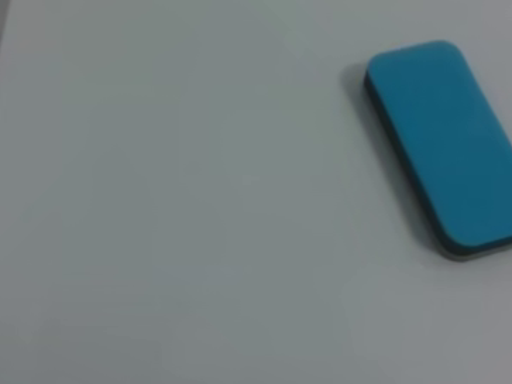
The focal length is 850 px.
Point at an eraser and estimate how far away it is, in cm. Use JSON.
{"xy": [483, 202], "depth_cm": 38.0}
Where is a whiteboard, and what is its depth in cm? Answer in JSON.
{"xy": [193, 254], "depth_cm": 38.0}
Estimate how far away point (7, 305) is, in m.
0.362
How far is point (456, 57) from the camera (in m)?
0.421
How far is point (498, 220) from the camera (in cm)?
37.5
